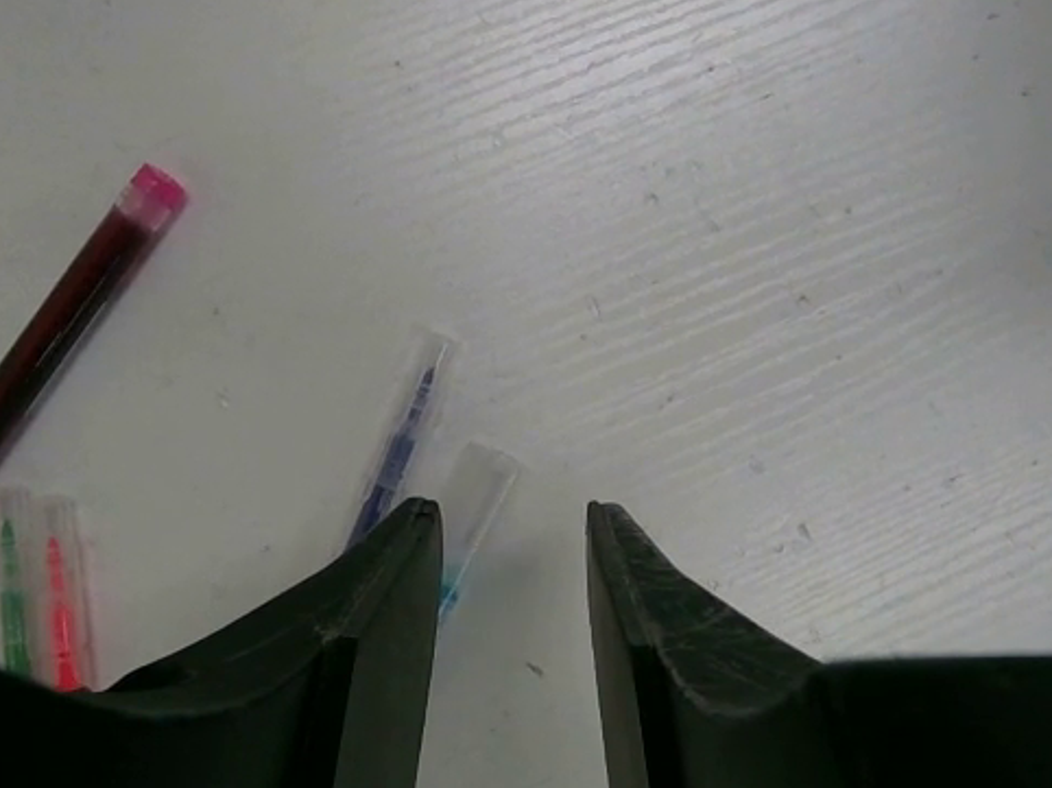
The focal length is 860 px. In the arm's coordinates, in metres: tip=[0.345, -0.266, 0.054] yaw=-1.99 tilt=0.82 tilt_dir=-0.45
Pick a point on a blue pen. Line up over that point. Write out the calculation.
Blue pen: pixel (415, 418)
Spot straight below the gripper: (514, 487)
Error right in the image ≈ -0.021 m
Error up in the image ≈ 0.016 m
Image right, in the arm's axes = (cos(yaw), sin(yaw)) = (cos(-1.99), sin(-1.99)) = (-0.407, -0.913)
Image up, in the arm's axes = (-sin(yaw), cos(yaw)) = (0.913, -0.407)
Move = error right * image right + error up * image up = -0.021 * (-0.407, -0.913) + 0.016 * (0.913, -0.407) = (0.023, 0.013) m
New position = tip + move = (0.345, -0.266) + (0.023, 0.013) = (0.368, -0.253) m
Length of the move = sqrt(0.023^2 + 0.013^2) = 0.026 m
Already lined up (within 0.02 m)? 0.026 >= 0.02, so no
